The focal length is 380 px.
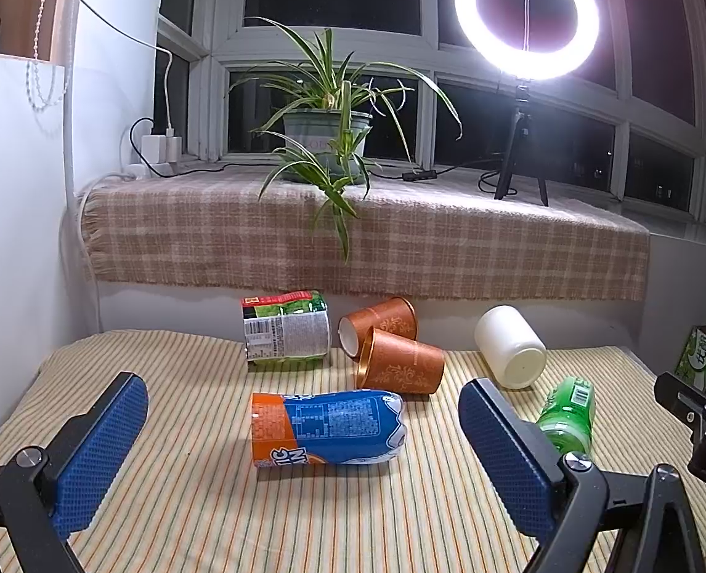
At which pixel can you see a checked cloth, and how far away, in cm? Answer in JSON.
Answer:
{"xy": [360, 246], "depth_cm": 48.4}

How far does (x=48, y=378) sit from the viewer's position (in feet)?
1.07

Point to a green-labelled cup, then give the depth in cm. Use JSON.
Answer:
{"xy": [286, 327], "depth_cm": 40.4}

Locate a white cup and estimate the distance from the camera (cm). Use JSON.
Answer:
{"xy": [511, 348], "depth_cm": 40.5}

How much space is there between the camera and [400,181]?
626 millimetres

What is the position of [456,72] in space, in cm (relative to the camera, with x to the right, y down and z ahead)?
(36.3, -68.8, 107.2)

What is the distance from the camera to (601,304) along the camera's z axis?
0.55 m

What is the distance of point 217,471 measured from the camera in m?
0.27

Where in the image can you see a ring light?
(527, 12)

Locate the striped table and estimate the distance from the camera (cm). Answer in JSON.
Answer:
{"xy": [237, 560], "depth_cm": 20.0}

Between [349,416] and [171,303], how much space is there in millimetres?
336

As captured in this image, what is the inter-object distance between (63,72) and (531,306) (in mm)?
769

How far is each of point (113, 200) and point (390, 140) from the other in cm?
95.0

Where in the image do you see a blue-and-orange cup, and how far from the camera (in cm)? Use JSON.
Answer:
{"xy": [326, 428], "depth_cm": 27.5}

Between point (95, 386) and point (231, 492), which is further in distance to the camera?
point (95, 386)

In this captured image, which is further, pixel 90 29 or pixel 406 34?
pixel 406 34

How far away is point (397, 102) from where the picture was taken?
3.740 feet

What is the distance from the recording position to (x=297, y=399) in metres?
0.29

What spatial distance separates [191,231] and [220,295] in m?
0.10

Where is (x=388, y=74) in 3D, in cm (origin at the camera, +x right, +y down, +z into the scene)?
(13.3, -67.7, 108.7)

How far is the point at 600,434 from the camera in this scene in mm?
341

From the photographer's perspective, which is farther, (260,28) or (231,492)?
(260,28)

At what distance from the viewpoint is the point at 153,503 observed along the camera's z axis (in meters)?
0.23
